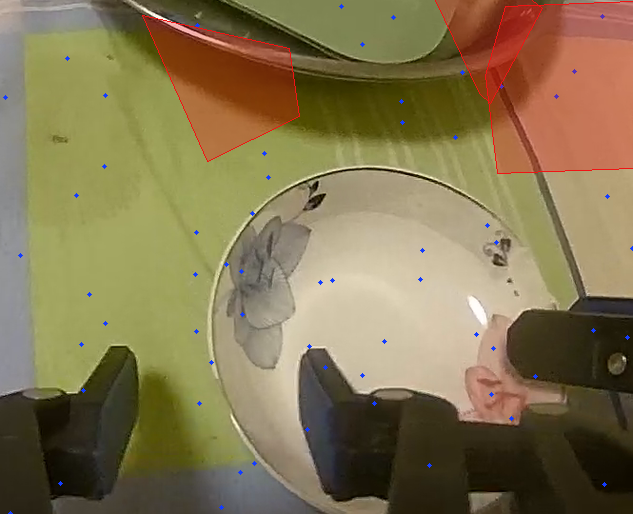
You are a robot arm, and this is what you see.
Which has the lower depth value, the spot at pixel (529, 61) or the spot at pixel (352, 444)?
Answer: spot at pixel (352, 444)
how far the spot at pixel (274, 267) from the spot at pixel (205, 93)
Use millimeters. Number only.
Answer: 68
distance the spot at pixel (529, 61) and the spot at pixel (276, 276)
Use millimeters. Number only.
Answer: 149
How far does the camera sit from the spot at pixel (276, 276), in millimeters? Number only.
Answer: 196
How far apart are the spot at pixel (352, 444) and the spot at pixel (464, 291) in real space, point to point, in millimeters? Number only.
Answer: 114
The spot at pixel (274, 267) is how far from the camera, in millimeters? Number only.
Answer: 195
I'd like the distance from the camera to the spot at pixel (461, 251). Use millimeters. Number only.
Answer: 211
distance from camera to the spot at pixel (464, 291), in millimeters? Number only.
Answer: 210
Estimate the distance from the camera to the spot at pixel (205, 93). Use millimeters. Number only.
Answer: 226
